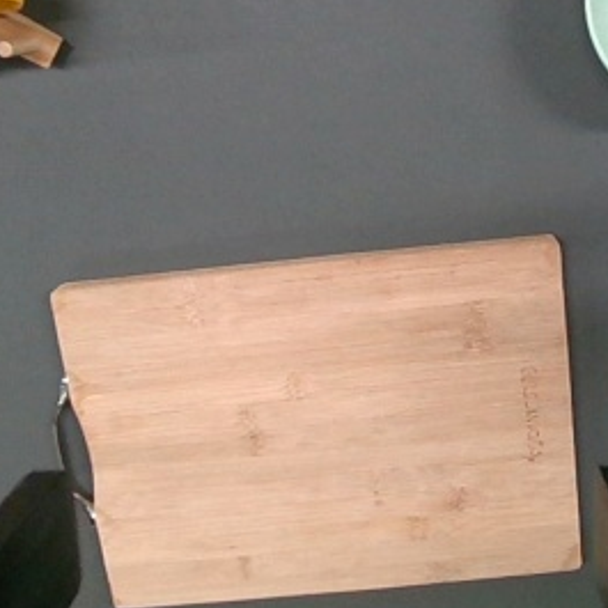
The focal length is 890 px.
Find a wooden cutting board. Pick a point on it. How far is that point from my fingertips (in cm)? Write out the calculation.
Where the fingertips would meet: pixel (338, 524), depth: about 16.4 cm
Wooden cutting board: pixel (345, 421), depth: about 59.1 cm
Ahead = object depth - fingertip depth = 59.1 - 16.4 = 42.7 cm
Right of the fingertips: about -2.2 cm
Down from the fingertips: about 9.2 cm
Total distance = sqrt(ahead^2 + right^2 + down^2) = sqrt(42.7^2 + (-2.2)^2 + 9.2^2) = 43.7 cm
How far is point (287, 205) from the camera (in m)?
0.57
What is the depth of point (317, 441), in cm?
59.4
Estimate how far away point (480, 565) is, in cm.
61.4
